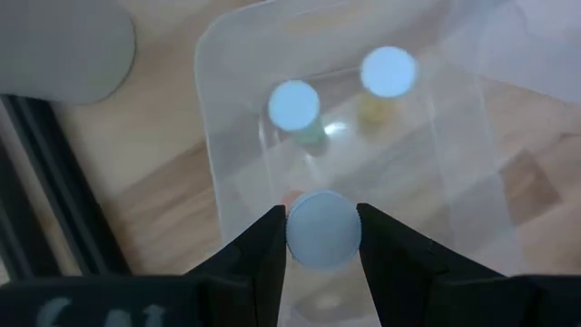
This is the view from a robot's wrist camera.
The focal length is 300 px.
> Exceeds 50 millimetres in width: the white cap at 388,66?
no
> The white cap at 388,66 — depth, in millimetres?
142
